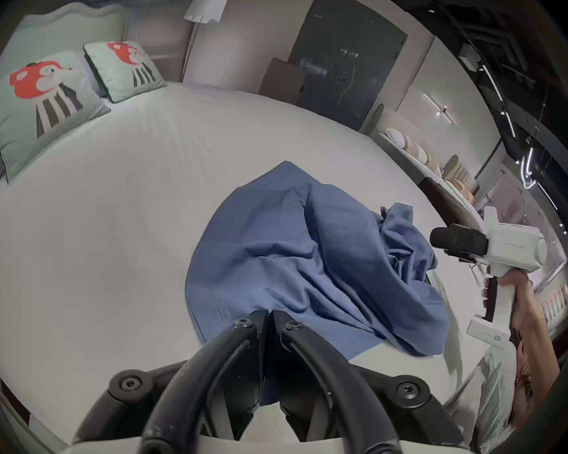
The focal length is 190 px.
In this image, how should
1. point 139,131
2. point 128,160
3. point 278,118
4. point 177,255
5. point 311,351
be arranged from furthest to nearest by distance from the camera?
point 278,118 > point 139,131 > point 128,160 > point 177,255 > point 311,351

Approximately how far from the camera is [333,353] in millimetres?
65

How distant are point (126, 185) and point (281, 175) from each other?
267mm

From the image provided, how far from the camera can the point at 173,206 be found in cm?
21.9

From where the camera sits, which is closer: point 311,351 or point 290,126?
point 311,351

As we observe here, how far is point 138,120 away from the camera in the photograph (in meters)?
0.35

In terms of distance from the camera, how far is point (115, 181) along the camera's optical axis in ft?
0.68

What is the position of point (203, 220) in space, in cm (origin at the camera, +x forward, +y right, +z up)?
(22.0, -10.0, 0.9)

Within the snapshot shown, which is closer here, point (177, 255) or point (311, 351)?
point (311, 351)

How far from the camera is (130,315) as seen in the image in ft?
0.38

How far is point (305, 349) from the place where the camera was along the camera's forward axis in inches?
2.68

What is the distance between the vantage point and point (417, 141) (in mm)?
2508

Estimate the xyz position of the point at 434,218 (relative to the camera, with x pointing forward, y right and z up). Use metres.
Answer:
(0.614, 0.623, 0.040)

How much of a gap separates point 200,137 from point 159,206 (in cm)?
23.6

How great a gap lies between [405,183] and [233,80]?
244.3 cm

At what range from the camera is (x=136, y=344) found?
103mm

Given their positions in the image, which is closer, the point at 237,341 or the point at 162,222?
the point at 237,341

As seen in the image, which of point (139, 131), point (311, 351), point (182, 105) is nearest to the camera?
point (311, 351)

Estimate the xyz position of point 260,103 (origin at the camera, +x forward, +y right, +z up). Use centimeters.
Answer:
(80.7, -11.2, 62.4)

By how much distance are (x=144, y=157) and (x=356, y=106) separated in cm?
310.9

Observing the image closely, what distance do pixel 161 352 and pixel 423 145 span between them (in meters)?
3.89

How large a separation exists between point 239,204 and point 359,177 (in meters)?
0.41

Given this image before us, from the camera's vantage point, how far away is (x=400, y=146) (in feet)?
7.33
